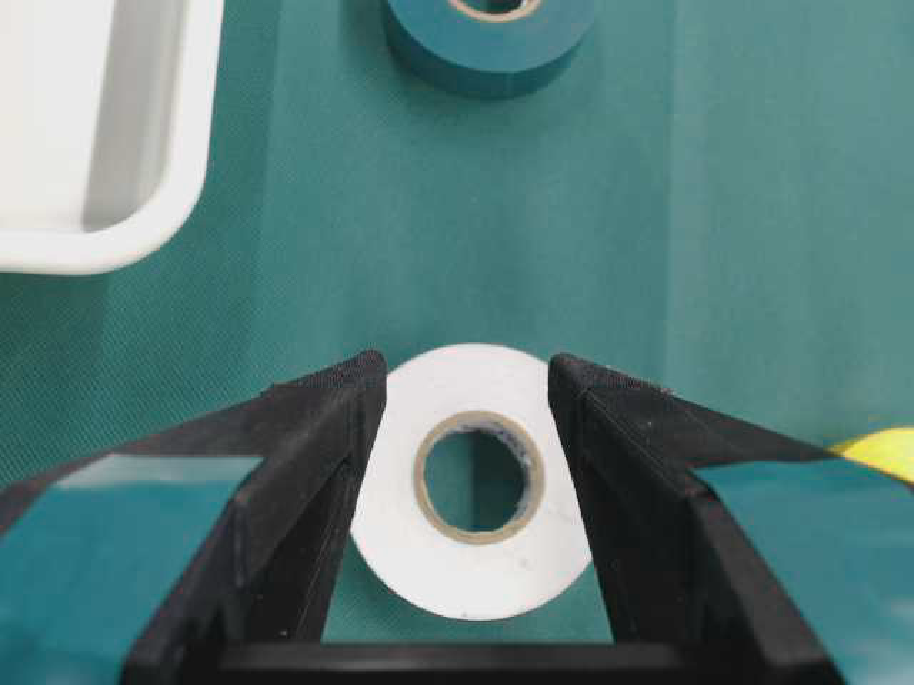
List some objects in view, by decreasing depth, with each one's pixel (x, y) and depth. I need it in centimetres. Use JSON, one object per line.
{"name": "white plastic tray", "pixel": [106, 106], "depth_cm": 28.7}
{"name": "blue tape roll", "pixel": [456, 46], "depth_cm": 28.7}
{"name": "yellow object", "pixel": [890, 451], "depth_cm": 26.7}
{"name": "white tape roll", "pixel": [442, 570], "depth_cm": 24.8}

